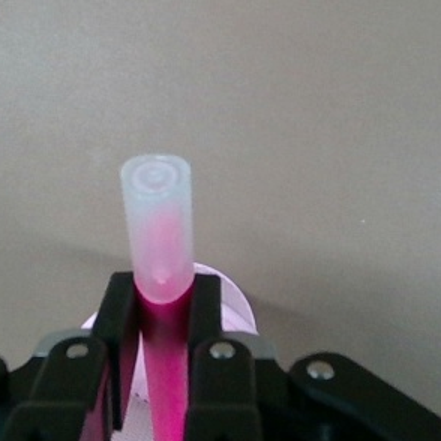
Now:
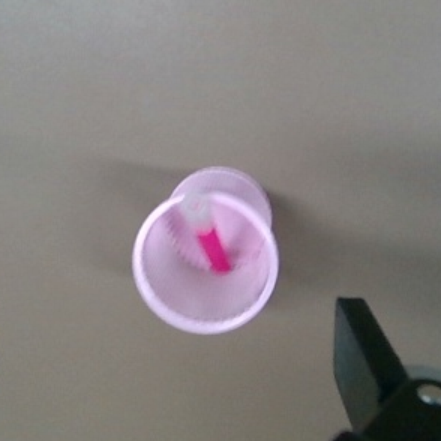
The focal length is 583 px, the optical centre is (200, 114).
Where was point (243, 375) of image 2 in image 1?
out of view
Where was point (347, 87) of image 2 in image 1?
[369, 163]
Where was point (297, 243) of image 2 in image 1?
hidden
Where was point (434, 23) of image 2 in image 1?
out of view
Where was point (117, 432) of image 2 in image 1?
out of view
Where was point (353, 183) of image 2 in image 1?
[370, 296]
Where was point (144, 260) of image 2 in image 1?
hidden
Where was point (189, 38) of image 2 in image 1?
[166, 78]
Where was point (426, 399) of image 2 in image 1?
on the gripper
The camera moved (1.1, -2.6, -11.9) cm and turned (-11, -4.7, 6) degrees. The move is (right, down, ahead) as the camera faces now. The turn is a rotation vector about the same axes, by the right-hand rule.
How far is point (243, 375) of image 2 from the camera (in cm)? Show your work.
Same point in image 1: out of view, so can't triangulate
Depth ~ 46.4 cm
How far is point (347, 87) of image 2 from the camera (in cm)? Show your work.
Same point in image 1: (369, 163)
Lens distortion: small
With the camera's turn undone = (369, 163) rotated by (11, 4.7, -6) degrees = (422, 29)
Shift in x = 422 - 347 = 75 px
Pixels from centre = 422 - 200 = 222 px
Depth = (focal length * move right - pixels from centre * move ahead) / shift = (583 * 1.1 - 222 * (-11.9)) / 75 = (641.3 - (-2641.8)) / 75 = 3283.1 / 75 = 43.8 cm
